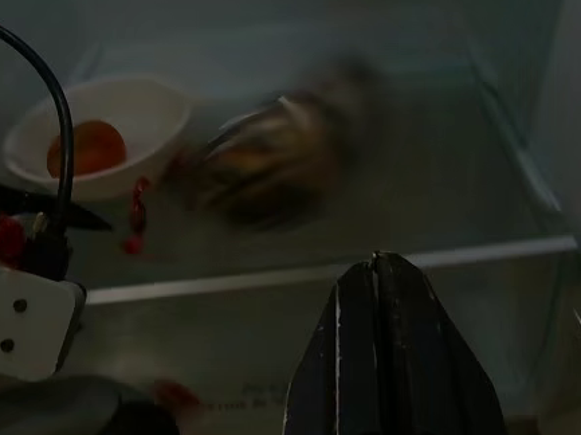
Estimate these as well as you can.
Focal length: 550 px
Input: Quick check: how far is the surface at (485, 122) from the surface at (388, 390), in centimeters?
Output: Best guess: 44.3cm.
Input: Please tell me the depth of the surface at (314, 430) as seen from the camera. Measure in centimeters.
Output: About 7.0cm from the camera.
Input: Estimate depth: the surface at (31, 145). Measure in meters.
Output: Depth: 0.453m.
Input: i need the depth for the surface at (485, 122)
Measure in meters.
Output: I'd say 0.473m.
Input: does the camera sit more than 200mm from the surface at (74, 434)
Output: Yes
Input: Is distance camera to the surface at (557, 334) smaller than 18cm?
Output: No
